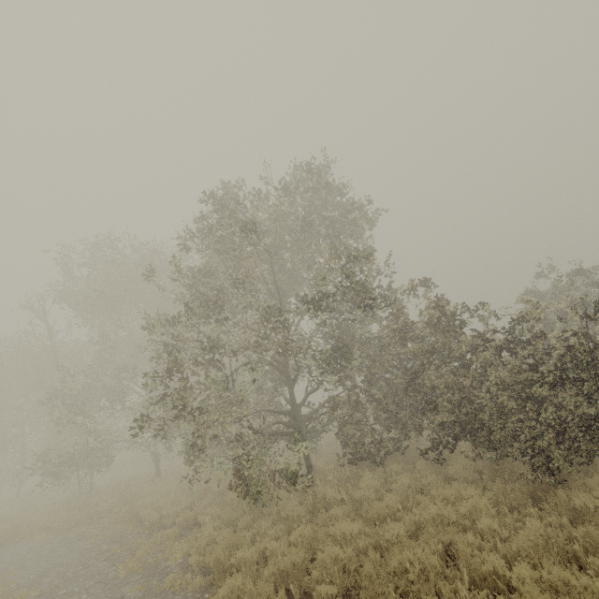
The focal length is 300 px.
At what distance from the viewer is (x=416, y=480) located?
352 inches

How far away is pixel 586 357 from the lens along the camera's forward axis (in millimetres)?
6133

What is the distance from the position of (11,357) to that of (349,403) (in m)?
25.3

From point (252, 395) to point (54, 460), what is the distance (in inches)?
465

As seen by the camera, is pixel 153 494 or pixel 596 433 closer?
pixel 596 433

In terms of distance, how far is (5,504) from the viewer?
1942cm

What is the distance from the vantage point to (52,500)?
17.9 meters

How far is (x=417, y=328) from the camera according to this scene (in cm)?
1059

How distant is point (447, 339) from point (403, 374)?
2.90 metres

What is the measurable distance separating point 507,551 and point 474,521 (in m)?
1.33

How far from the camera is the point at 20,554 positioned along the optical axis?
11117 mm

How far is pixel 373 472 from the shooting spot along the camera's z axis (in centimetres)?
1101

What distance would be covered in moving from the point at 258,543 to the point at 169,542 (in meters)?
3.95

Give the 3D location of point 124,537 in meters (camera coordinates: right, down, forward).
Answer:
(-6.16, 8.41, 10.57)

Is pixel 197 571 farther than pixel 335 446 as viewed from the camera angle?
No

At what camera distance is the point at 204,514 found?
10344 mm

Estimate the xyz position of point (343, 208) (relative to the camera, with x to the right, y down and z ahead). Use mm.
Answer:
(1901, -3901, 12805)

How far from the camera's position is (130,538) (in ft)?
34.0

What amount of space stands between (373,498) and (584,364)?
603 cm

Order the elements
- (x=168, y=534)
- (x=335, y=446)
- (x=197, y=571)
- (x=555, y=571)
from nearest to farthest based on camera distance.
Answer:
(x=555, y=571) → (x=197, y=571) → (x=168, y=534) → (x=335, y=446)

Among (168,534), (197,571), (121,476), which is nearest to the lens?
(197,571)

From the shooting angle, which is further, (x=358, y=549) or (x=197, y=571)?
(x=197, y=571)
